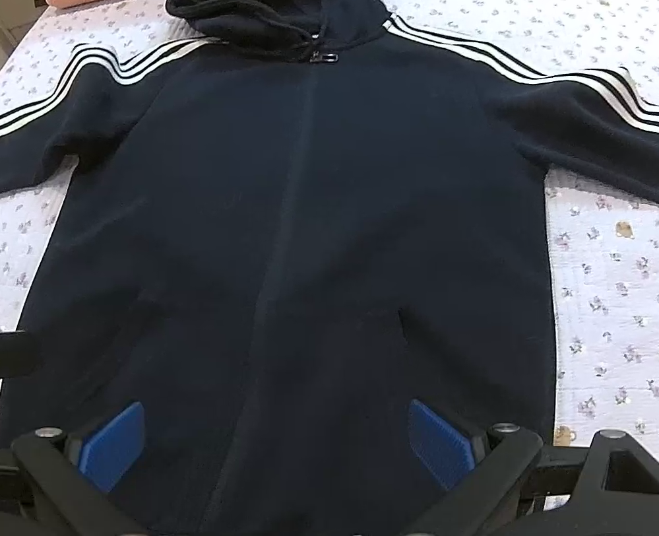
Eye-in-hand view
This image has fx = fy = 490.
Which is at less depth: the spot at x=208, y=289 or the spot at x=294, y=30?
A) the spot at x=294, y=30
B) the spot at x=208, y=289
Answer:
B
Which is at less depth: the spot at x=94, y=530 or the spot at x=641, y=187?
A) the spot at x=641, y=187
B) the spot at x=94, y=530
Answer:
B
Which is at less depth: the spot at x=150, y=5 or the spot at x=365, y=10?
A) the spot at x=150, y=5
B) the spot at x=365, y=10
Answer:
B
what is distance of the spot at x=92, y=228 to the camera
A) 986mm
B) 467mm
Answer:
B
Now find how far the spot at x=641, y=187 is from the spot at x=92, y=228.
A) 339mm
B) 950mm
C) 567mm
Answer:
C
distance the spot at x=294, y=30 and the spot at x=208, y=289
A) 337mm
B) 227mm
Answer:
A
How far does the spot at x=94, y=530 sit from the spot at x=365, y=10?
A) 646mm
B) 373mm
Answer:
A
